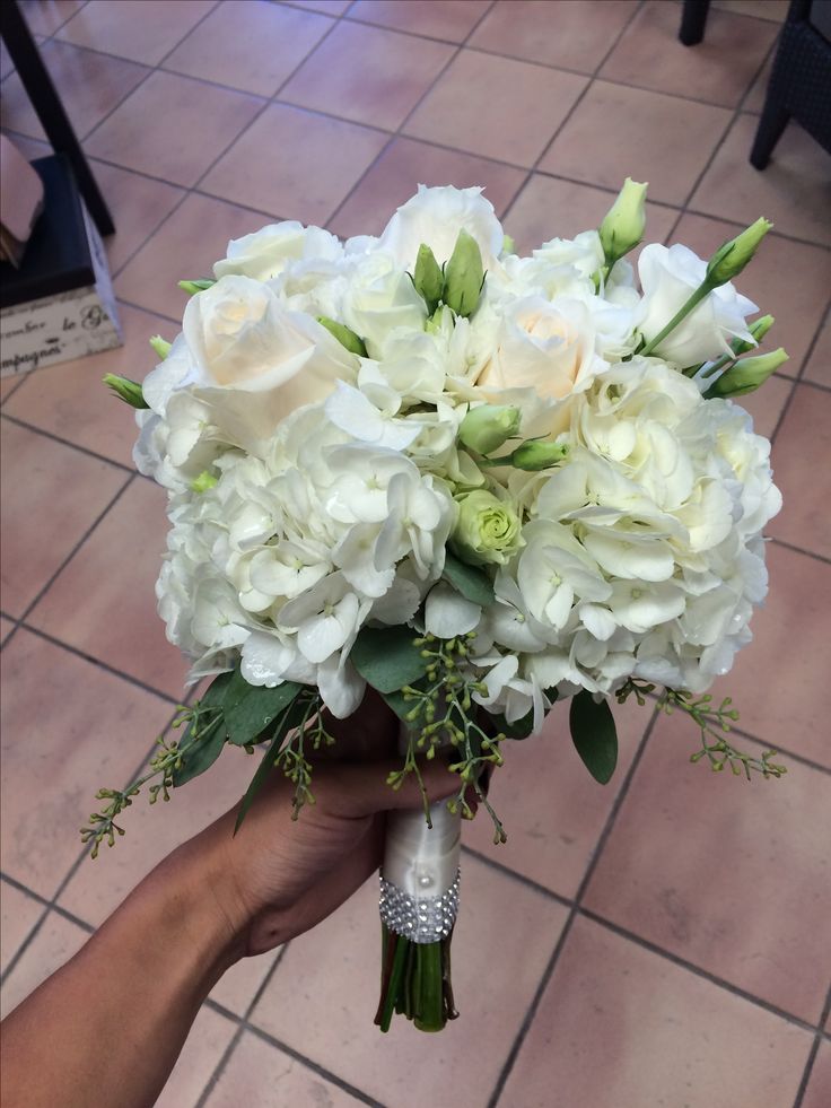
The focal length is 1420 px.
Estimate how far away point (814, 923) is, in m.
0.828
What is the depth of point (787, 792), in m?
0.866
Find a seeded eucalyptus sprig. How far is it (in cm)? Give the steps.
Location: (708, 730)
Edges: (631, 678), (783, 775)
Apparent size = √((783 − 631)² + (775 − 678)²) = 180 px
Actual size ≈ 7.2 cm
Depth = focal length × actual size ÷ apparent size = 1420 × 7.2 ÷ 180 = 56.8 cm
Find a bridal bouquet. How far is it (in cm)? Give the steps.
Location: (455, 512)
Edges: (96, 851), (645, 186)
Apparent size = √((645 − 96)² + (851 − 186)²) = 862 px
Actual size ≈ 30.9 cm
Depth = focal length × actual size ÷ apparent size = 1420 × 30.9 ÷ 862 = 50.9 cm
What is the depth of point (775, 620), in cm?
92.5
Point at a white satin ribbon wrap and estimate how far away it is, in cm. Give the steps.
Location: (421, 873)
Edges: (405, 735), (417, 941)
Apparent size = √((417 − 405)² + (941 − 735)²) = 206 px
Actual size ≈ 9.5 cm
Depth = focal length × actual size ÷ apparent size = 1420 × 9.5 ÷ 206 = 65.5 cm
